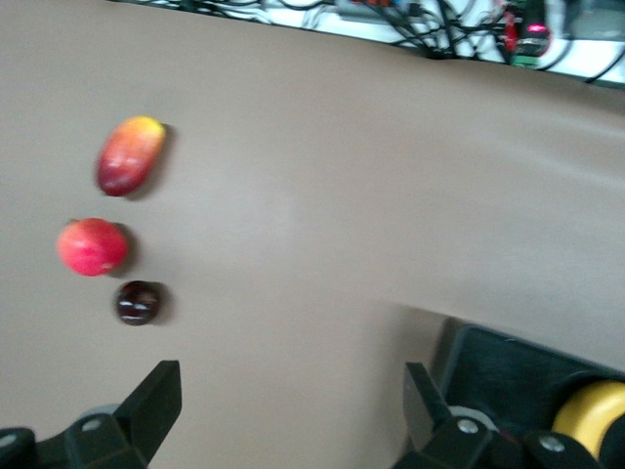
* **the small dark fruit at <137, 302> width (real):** 6 cm
